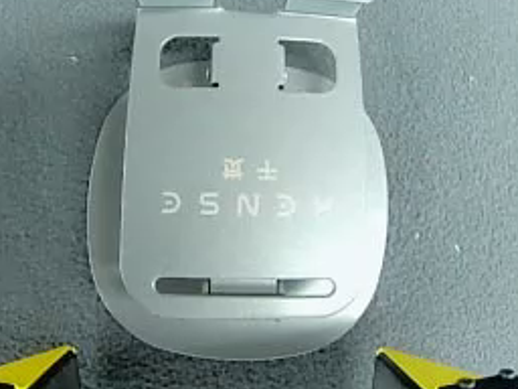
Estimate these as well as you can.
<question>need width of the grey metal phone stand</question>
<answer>84 mm</answer>
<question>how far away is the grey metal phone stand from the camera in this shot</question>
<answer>98 mm</answer>
